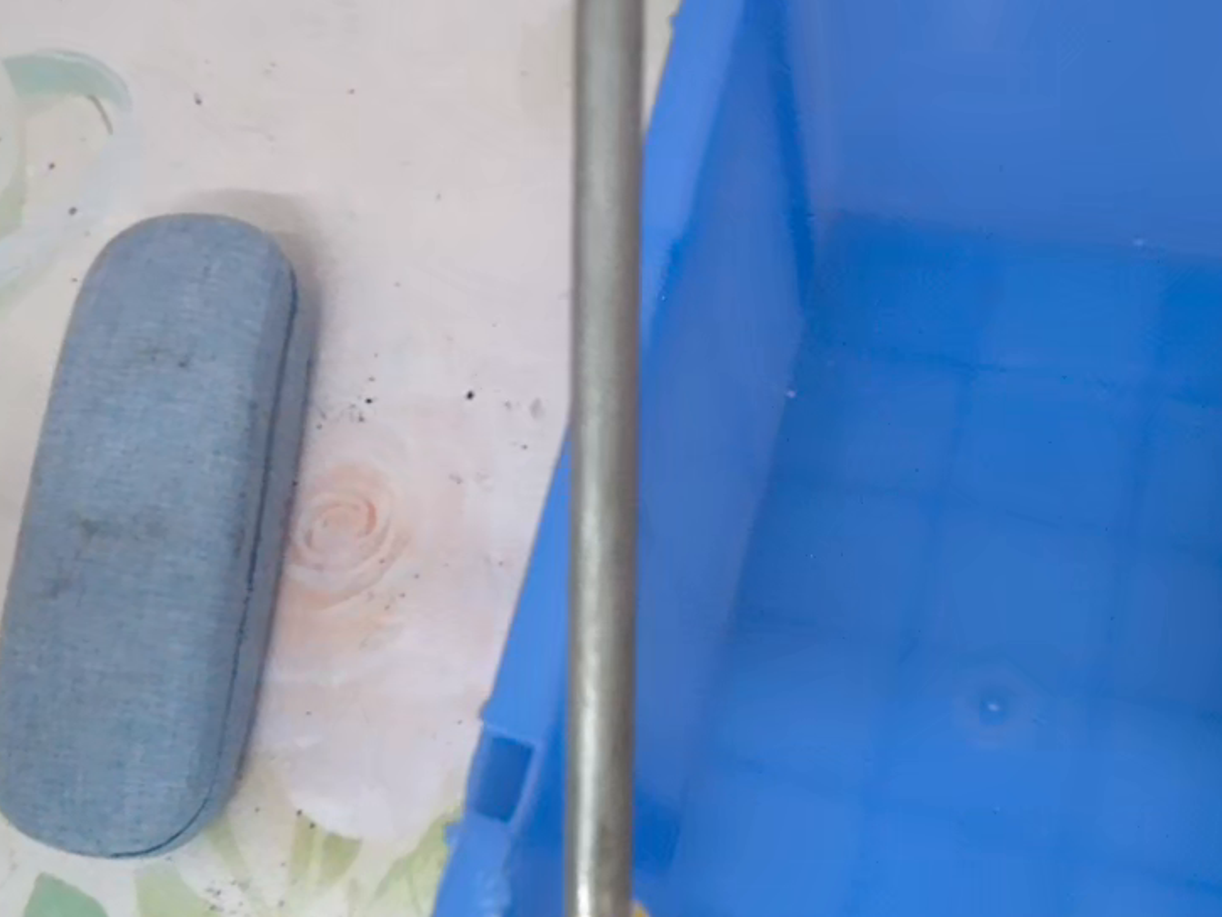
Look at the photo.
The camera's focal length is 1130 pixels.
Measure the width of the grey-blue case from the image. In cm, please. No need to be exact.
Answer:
It's about 6 centimetres across.
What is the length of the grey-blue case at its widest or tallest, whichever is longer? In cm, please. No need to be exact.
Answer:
16 centimetres end to end.
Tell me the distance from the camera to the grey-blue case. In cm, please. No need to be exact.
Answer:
The camera is 29 centimetres from the grey-blue case.
